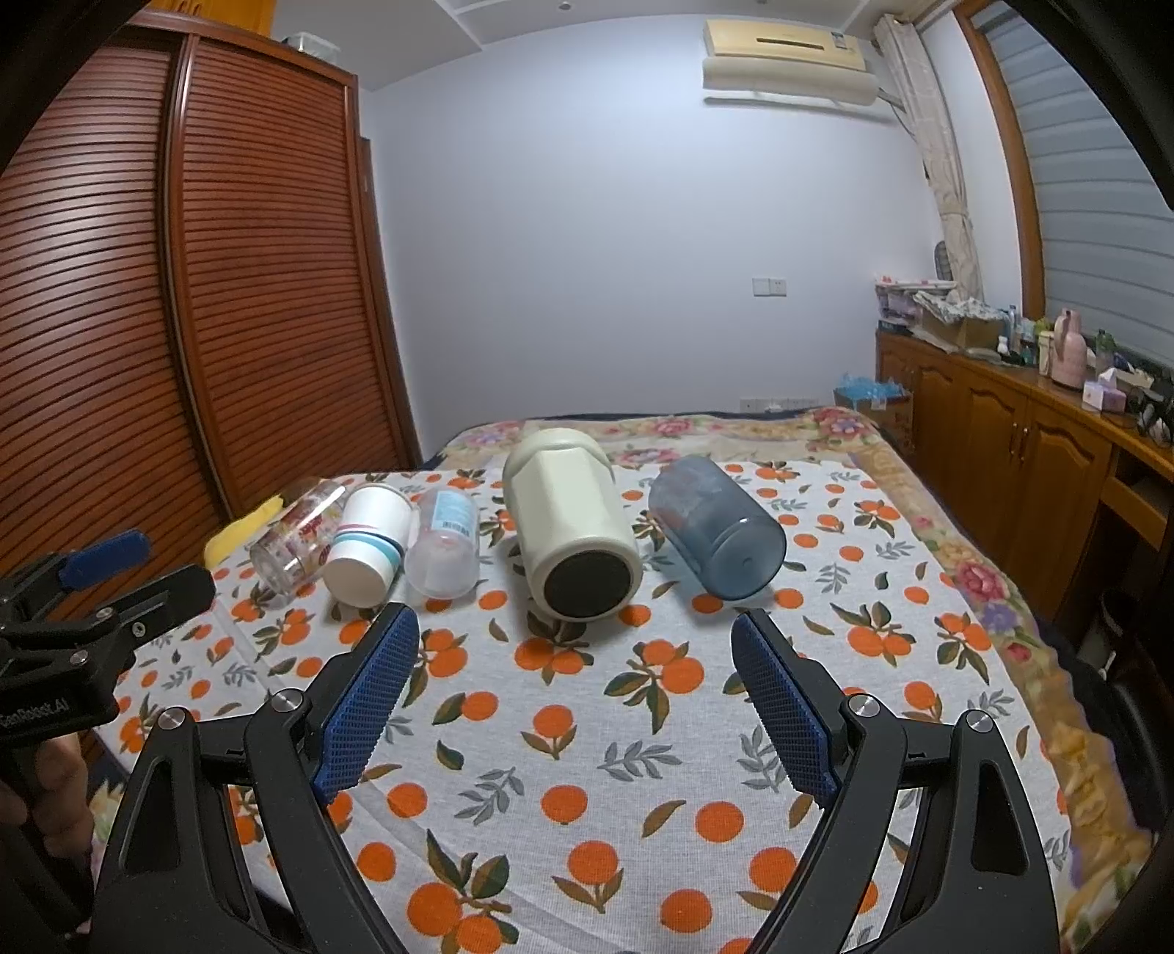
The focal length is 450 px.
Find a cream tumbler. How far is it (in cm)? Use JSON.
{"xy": [573, 529], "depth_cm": 25.5}
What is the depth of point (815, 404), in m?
2.08
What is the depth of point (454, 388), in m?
2.40
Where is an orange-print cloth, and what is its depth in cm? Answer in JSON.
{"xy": [588, 749], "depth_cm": 19.3}
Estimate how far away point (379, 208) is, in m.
2.00
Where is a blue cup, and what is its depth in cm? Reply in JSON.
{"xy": [716, 525], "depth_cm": 27.1}
